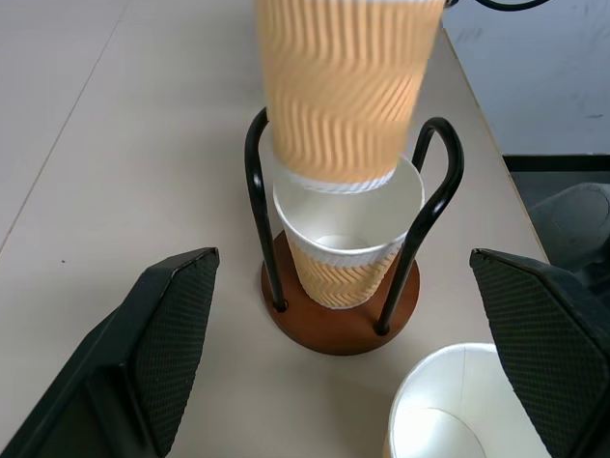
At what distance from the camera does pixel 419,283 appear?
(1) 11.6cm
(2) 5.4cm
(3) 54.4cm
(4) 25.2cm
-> (4) 25.2cm
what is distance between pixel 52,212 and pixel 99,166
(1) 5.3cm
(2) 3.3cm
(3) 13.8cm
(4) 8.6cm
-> (1) 5.3cm
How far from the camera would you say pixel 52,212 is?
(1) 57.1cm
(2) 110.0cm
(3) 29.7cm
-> (3) 29.7cm
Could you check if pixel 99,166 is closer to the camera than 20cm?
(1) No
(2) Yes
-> (1) No
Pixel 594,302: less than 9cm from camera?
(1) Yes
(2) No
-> (1) Yes
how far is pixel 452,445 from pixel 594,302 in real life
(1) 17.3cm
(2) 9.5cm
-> (1) 17.3cm
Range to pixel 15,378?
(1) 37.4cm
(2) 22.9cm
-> (2) 22.9cm
